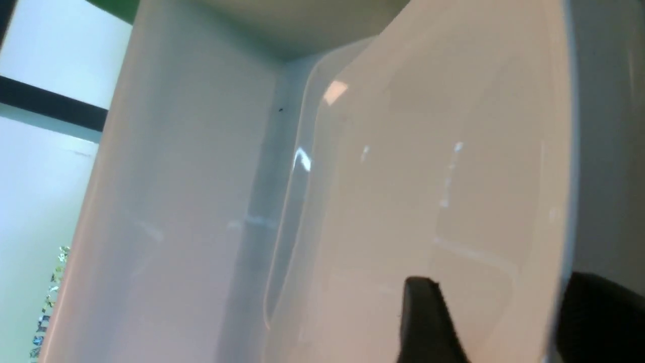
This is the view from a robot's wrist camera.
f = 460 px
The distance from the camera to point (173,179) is 0.39 meters.
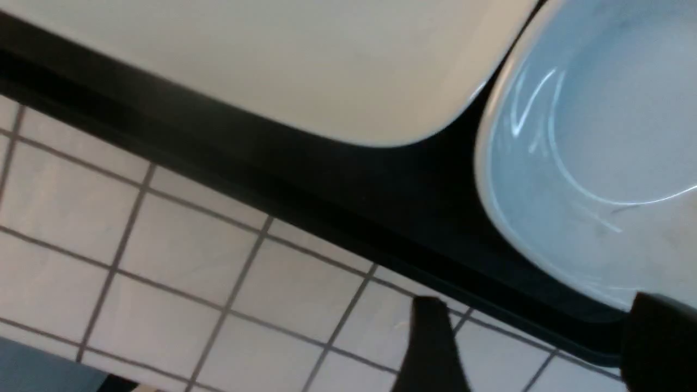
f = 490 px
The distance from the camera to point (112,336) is 0.20 meters.
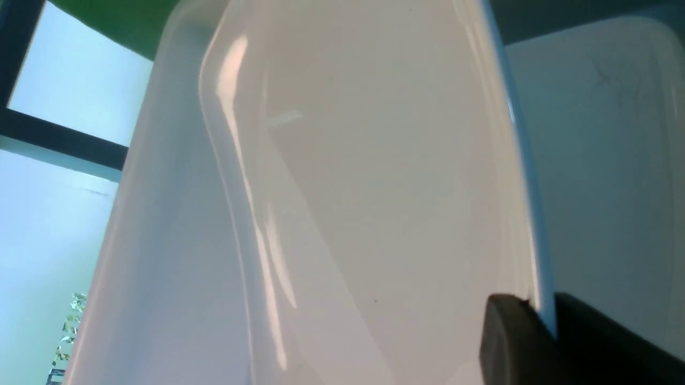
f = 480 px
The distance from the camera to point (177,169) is 0.39 meters.
